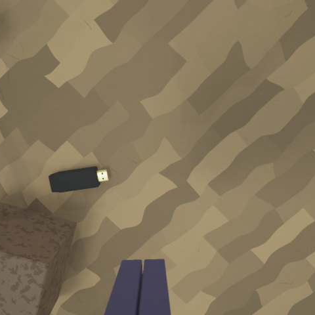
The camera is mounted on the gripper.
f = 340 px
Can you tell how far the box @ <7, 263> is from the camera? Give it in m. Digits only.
0.185

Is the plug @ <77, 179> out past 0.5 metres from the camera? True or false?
False

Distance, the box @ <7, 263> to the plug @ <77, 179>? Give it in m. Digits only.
0.068

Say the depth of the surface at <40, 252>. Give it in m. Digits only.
0.194

